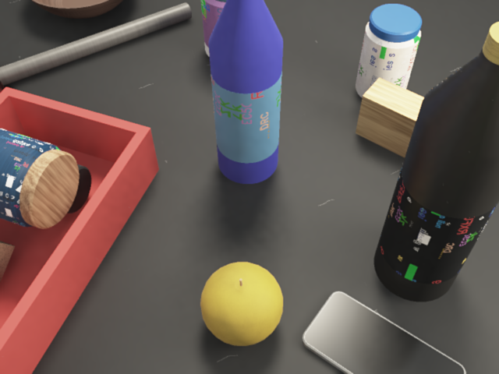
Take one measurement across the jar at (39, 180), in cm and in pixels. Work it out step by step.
Physical size ≈ 8.7 cm
Edge pixels: (39, 140), (39, 227)
Size in pixels = 227 - 140 = 87 px
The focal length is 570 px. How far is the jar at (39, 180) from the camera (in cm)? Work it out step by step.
Distance from the camera = focal length × physical size / size in pixels = 570 × 8.7 / 87 = 57.0 cm
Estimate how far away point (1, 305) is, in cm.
60.8
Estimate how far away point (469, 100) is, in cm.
41.6
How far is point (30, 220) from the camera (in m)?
0.563
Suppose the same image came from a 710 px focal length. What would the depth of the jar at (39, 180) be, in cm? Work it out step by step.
Distance from the camera = focal length × physical size / size in pixels = 710 × 8.7 / 87 = 71.0 cm
